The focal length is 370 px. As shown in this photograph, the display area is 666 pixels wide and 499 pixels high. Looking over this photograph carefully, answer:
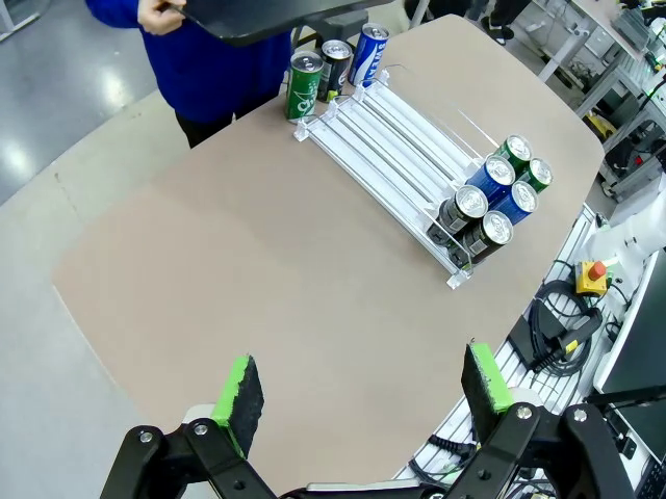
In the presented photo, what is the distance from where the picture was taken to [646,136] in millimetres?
1844

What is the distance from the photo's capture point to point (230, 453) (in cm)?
9.3

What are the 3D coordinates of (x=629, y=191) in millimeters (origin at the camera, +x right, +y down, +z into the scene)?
(1930, -503, 1951)

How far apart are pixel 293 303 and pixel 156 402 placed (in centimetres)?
24.8

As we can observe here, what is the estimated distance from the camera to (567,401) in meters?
0.733

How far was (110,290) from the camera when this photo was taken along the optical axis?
0.491 meters

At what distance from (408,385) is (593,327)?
1.788 ft

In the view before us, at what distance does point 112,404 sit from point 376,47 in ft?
4.703

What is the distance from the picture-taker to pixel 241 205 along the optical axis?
22.66 inches

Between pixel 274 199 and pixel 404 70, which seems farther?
pixel 404 70

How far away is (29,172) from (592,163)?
2292mm

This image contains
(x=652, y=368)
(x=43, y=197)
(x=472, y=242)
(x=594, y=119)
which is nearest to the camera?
(x=472, y=242)

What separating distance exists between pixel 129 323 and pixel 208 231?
0.608ft

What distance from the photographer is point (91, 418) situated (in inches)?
44.87

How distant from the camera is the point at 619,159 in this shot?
2.015 meters

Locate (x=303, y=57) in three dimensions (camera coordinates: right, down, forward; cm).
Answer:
(-5.9, -33.3, 53.2)

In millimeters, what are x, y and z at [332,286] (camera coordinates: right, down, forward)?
(-12, 29, 563)

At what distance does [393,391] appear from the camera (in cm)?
53.1

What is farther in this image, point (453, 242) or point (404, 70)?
point (404, 70)

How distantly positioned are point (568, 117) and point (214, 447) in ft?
3.571

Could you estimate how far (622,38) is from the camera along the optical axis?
1.239 meters

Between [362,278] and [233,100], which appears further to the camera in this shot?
[233,100]

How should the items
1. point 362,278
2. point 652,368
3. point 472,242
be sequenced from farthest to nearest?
1. point 652,368
2. point 362,278
3. point 472,242
